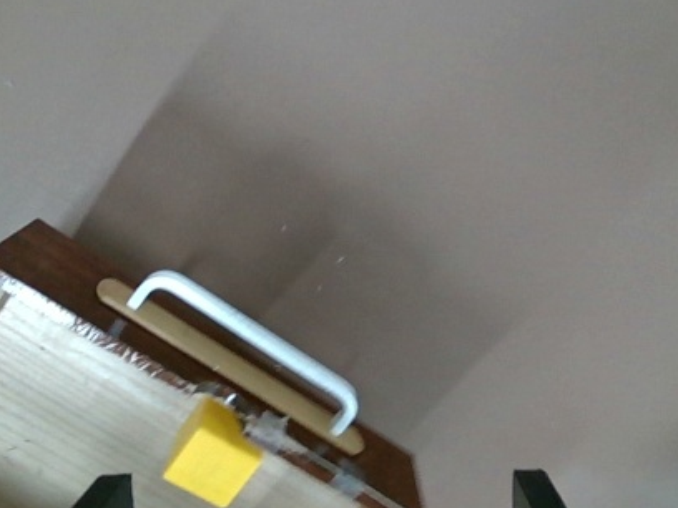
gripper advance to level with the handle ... 9.3 in.
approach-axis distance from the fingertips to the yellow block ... 9.7 in.
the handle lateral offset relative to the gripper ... 4.2 in left.
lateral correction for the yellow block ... Left.
